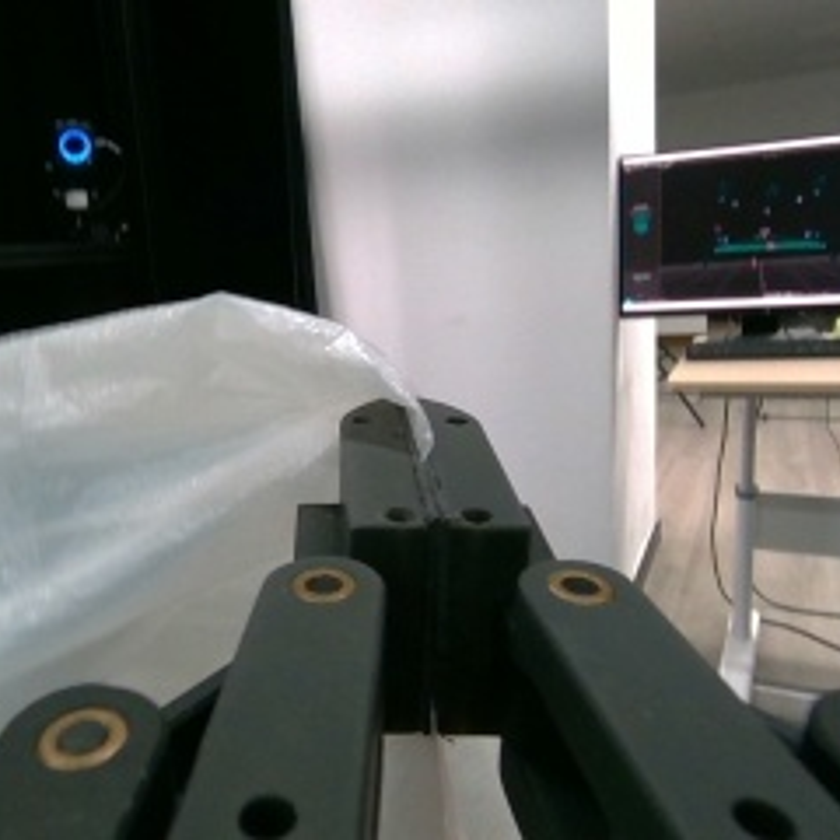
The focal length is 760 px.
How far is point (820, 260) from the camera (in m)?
1.569
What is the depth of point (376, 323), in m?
1.910
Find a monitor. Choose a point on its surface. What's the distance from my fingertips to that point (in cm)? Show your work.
Where the fingertips would meet: at (397, 463), depth: about 11.2 cm
Monitor: at (789, 222), depth: about 157.5 cm
Forward = object depth - fingertip depth = 157.5 - 11.2 = 146.3 cm
Right of the fingertips: about 93.1 cm
Down from the fingertips: about -41.7 cm
Total distance = sqrt(forward^2 + right^2 + down^2) = sqrt(146.3^2 + 93.1^2 + (-41.7)^2) = 178.4 cm
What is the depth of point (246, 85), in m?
1.516
